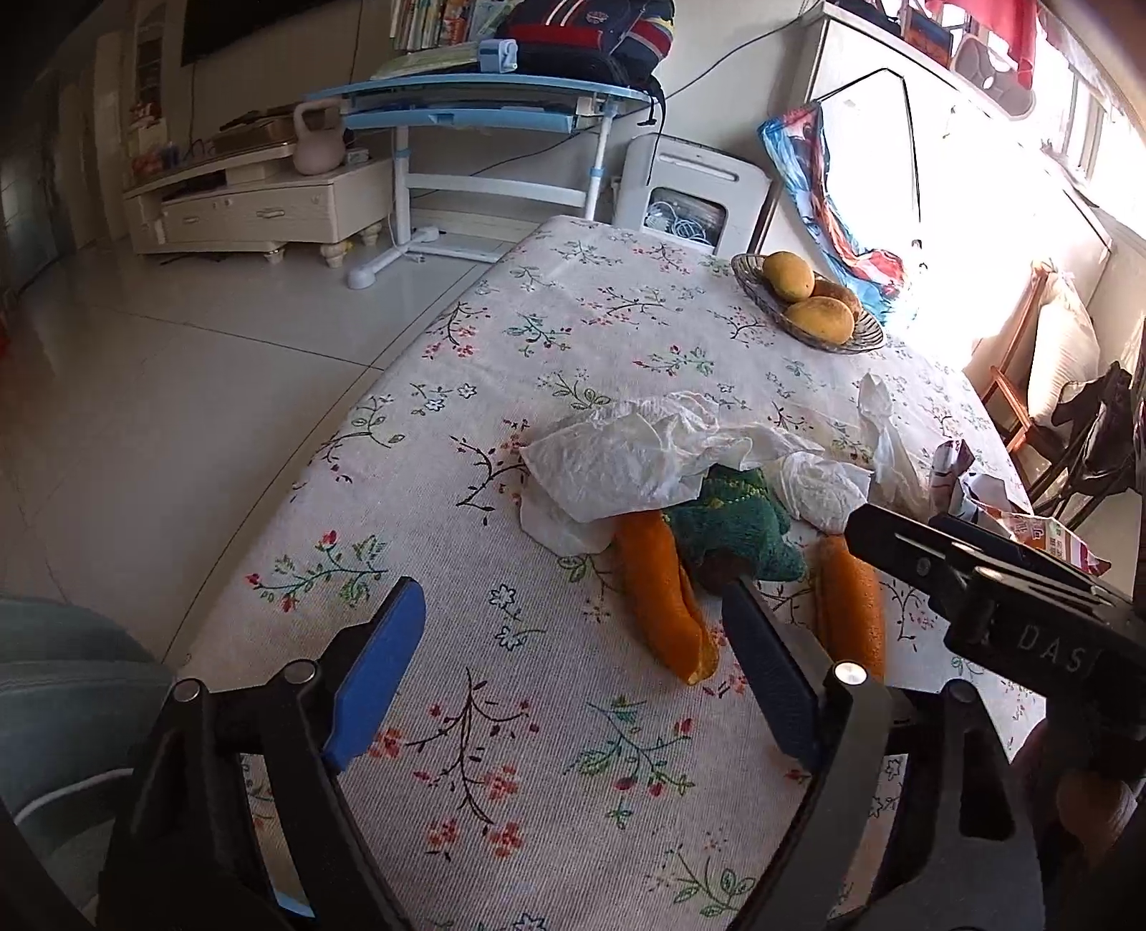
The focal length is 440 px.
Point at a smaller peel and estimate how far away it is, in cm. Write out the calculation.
Location: (660, 595)
Opposite edges: (630, 610), (691, 587)
Size in the image = sqrt((691 - 630)**2 + (610 - 587)**2) = 65 px
Real size ~ 2.1 cm
Depth = focal length * real size / size in the image = 440 * 2.1 / 65 = 14.2 cm
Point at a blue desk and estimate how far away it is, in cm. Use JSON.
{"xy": [473, 101], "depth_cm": 69.3}
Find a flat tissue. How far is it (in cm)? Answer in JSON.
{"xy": [624, 459], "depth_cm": 14.7}
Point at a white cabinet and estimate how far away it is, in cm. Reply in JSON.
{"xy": [273, 208], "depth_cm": 96.2}
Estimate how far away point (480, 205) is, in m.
1.236
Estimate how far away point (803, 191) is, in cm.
76.3
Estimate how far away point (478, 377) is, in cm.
20.9
